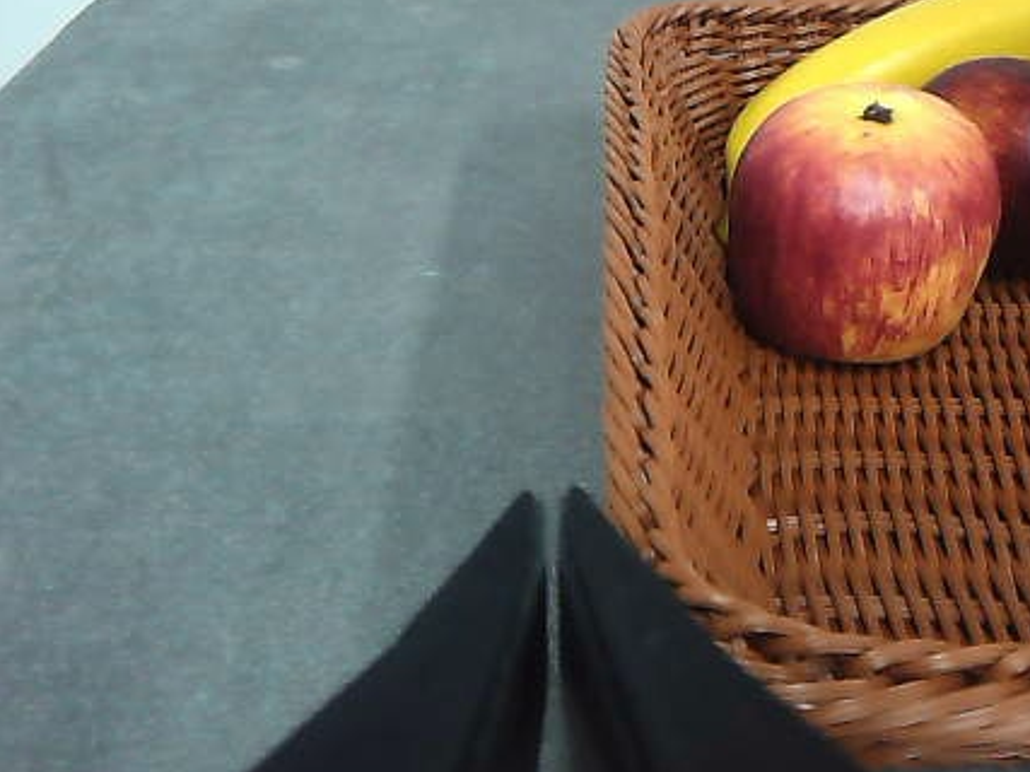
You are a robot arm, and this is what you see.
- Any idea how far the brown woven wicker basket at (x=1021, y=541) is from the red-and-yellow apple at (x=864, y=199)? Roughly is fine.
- 88 millimetres
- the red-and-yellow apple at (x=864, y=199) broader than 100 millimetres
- no
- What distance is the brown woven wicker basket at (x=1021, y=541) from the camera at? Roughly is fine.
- 255 millimetres
